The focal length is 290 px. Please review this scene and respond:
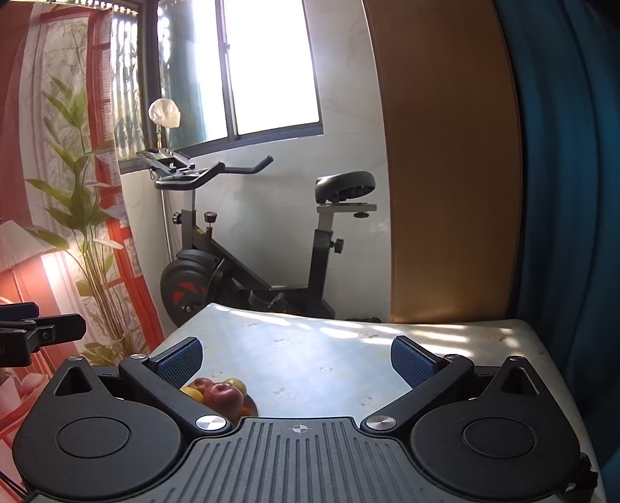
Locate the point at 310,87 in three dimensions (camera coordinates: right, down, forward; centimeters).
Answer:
(5.7, -87.2, 117.6)

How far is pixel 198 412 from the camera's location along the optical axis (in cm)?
6.1

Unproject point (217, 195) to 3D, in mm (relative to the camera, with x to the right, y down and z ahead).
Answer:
(-406, -380, 1379)

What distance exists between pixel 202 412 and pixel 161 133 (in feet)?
5.592

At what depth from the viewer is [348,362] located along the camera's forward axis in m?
0.555

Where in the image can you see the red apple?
[224,395]

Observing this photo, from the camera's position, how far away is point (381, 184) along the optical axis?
113.5cm

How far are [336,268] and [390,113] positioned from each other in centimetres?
89.9

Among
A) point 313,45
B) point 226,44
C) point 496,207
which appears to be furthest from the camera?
point 226,44

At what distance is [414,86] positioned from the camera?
464 mm

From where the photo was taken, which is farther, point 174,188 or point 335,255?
point 335,255

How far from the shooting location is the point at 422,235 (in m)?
0.591

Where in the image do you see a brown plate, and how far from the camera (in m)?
[253,407], 0.446 m

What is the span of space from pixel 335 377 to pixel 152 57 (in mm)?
1936

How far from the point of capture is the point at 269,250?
4.640 feet

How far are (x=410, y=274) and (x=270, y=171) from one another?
86.2cm

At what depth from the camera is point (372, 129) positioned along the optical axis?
3.441ft

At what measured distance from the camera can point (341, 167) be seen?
1.153 metres

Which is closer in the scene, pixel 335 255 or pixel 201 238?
pixel 201 238
